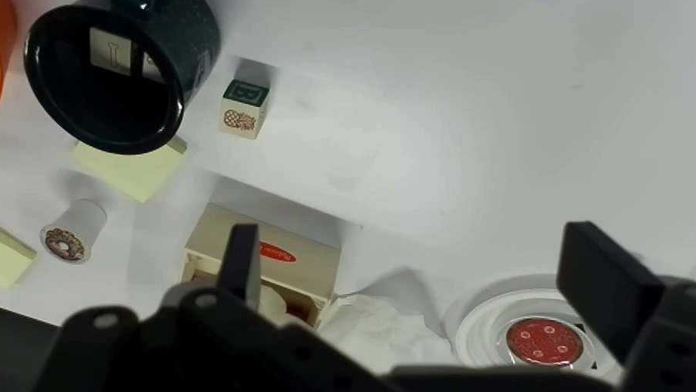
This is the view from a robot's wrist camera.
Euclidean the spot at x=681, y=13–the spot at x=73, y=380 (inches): 15.5
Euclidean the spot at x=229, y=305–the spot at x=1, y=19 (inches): 15.4
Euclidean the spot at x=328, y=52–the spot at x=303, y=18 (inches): 1.2
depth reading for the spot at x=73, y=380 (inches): 3.4
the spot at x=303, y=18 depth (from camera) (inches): 15.4
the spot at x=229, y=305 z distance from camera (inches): 4.2
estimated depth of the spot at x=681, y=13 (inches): 14.1
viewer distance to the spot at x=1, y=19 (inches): 15.2
